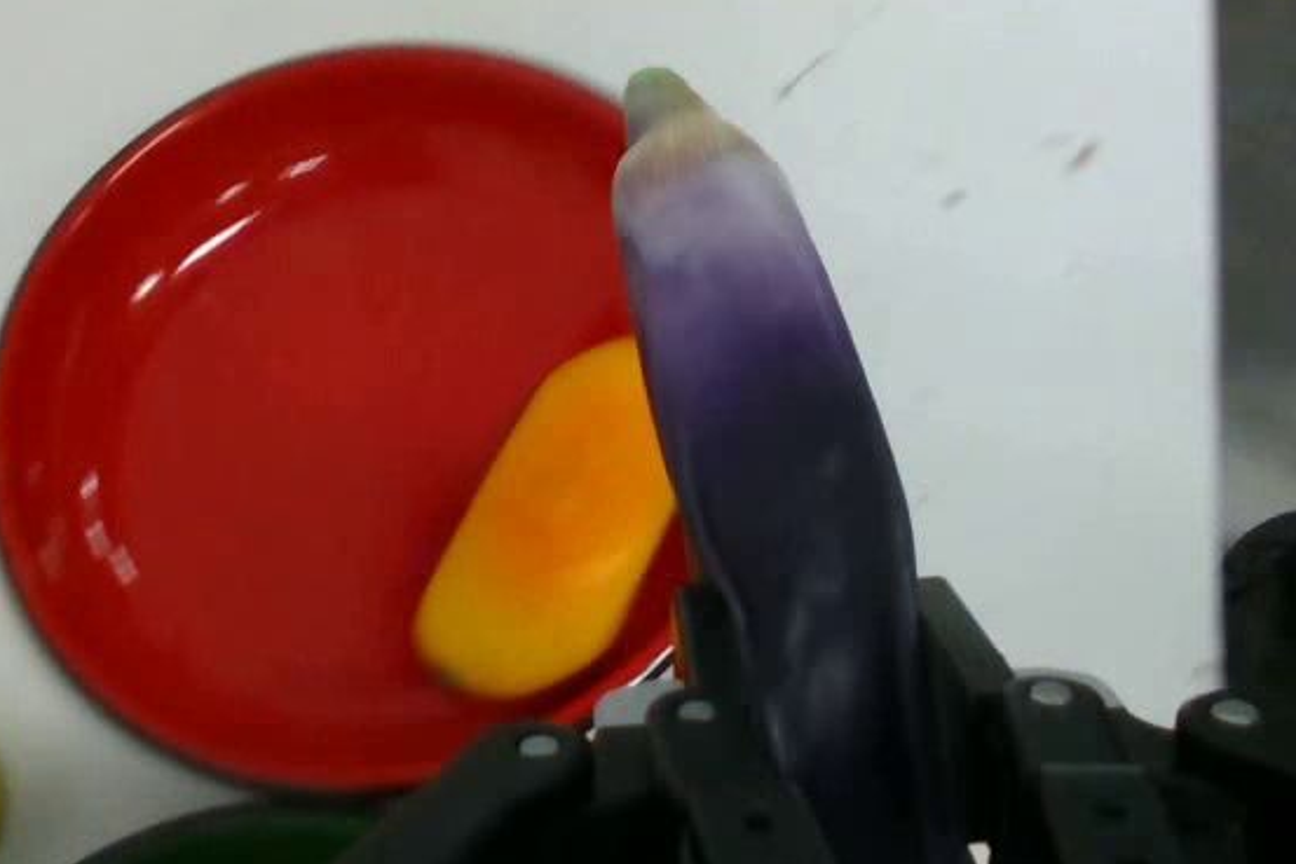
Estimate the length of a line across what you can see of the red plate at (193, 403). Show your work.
Physical span ≈ 23.3 cm
Edge pixels: (271, 69), (370, 788)
Span in pixels = sqrt((370 - 271)^2 + (788 - 69)^2) = 726 px
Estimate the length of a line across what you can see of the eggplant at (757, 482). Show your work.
Physical span ≈ 2.7 cm
Edge pixels: (677, 500), (890, 454)
Span in pixels = sqrt((890 - 677)^2 + (500 - 454)^2) = 218 px
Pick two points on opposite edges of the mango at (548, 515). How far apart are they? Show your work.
Physical span ≈ 5.4 cm
Edge pixels: (482, 479), (647, 569)
Span in pixels = sqrt((647 - 482)^2 + (569 - 479)^2) = 188 px
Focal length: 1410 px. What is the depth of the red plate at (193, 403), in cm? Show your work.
Depth = focal length * physical span / span in pixels = 1410 * 23.3 / 726 = 45.3 cm
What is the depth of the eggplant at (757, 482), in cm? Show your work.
Depth = focal length * physical span / span in pixels = 1410 * 2.7 / 218 = 17.5 cm
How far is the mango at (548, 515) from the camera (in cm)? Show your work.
Depth = focal length * physical span / span in pixels = 1410 * 5.4 / 188 = 40.5 cm
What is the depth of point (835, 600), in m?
0.173
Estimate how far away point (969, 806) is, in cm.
16.3
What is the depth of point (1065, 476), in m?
0.460
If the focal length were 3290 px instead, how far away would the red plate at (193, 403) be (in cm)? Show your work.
Depth = focal length * physical span / span in pixels = 3290 * 23.3 / 726 = 105.6 cm
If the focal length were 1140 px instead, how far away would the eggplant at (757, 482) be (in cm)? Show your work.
Depth = focal length * physical span / span in pixels = 1140 * 2.7 / 218 = 14.1 cm
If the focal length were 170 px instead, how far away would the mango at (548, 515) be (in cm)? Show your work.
Depth = focal length * physical span / span in pixels = 170 * 5.4 / 188 = 4.9 cm
